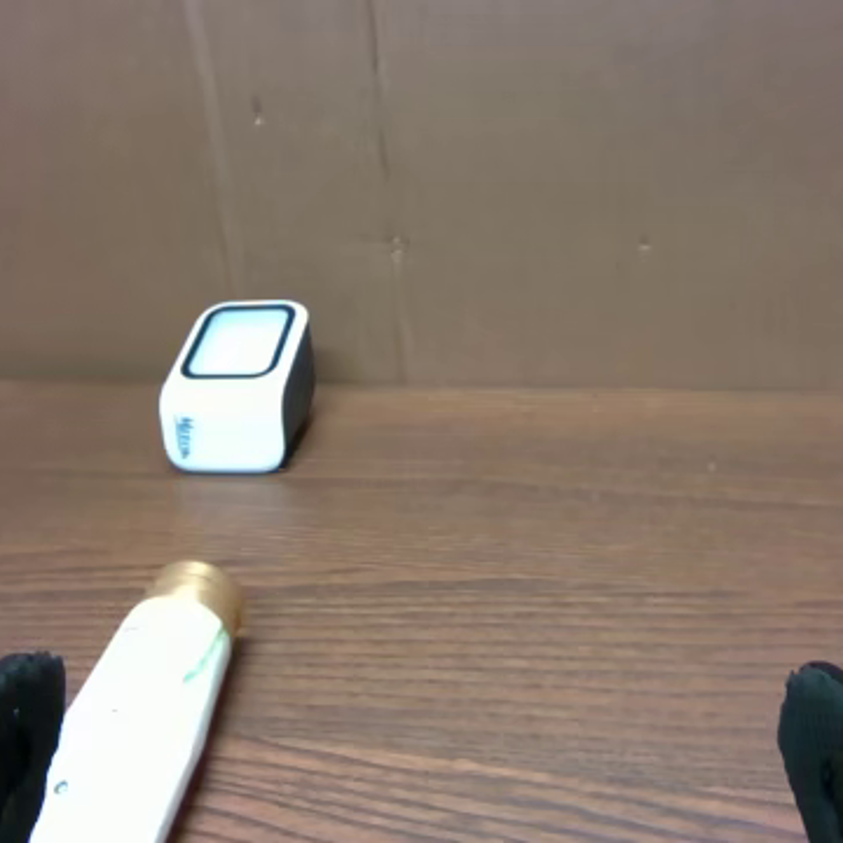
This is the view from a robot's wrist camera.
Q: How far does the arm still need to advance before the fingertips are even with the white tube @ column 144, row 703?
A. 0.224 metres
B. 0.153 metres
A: B. 0.153 metres
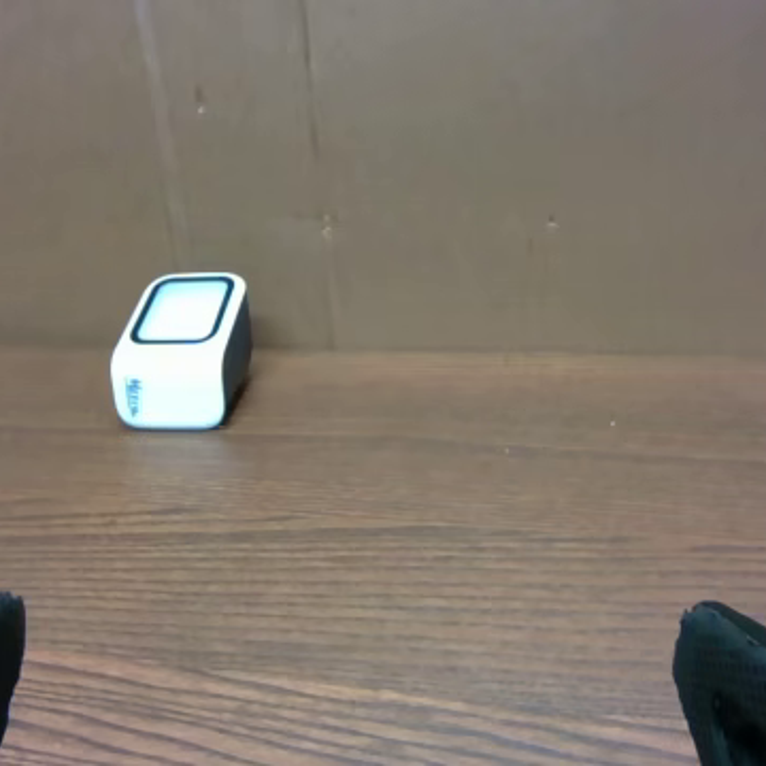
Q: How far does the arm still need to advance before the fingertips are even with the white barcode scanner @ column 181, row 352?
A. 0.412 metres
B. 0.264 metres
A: A. 0.412 metres
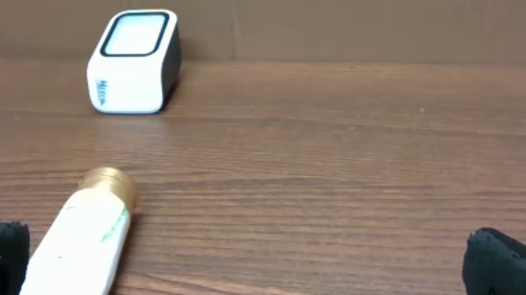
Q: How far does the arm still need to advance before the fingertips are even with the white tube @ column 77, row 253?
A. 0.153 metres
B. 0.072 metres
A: A. 0.153 metres
